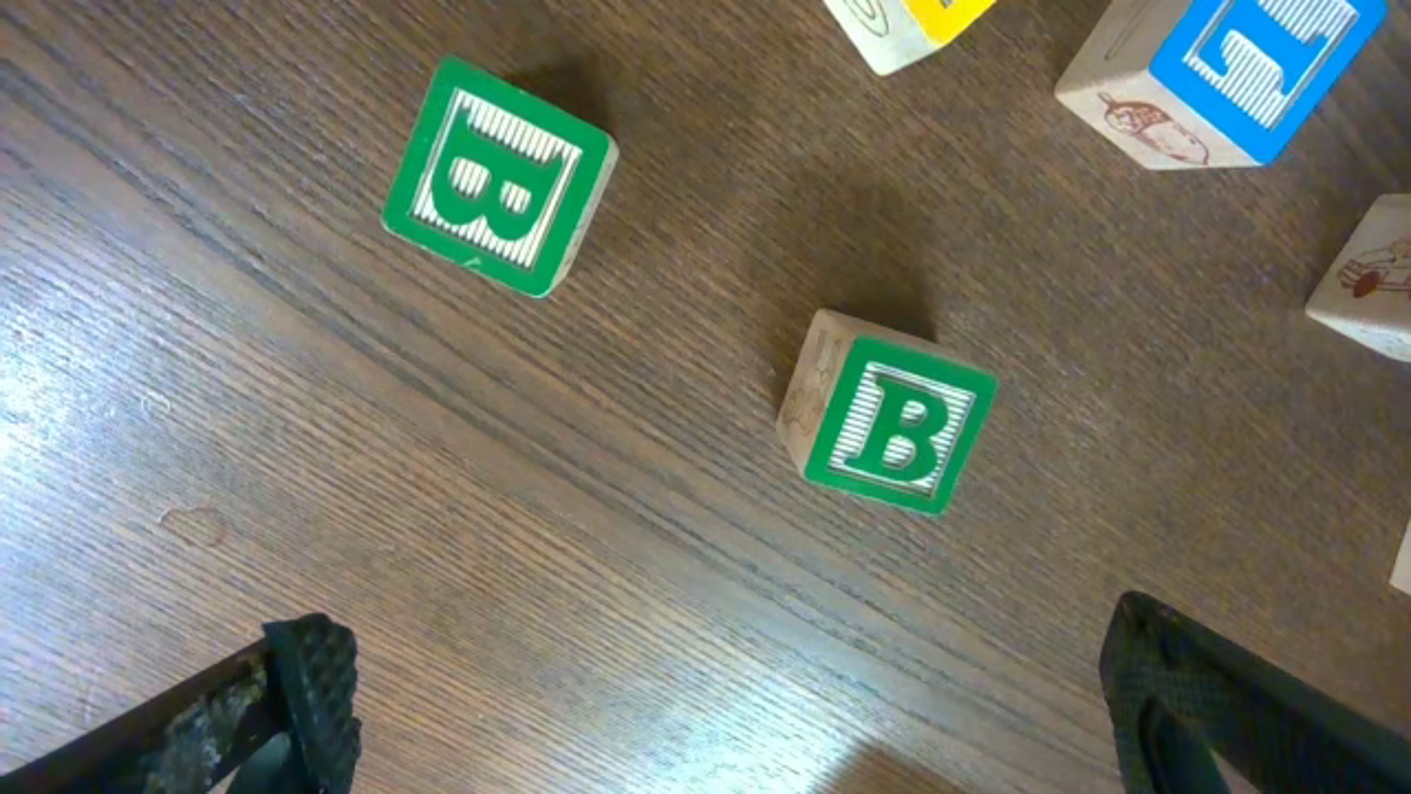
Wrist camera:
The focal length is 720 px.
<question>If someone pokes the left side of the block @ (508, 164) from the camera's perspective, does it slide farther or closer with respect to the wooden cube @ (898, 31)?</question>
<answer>closer</answer>
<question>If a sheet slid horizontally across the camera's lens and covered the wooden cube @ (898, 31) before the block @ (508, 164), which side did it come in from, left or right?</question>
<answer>right</answer>
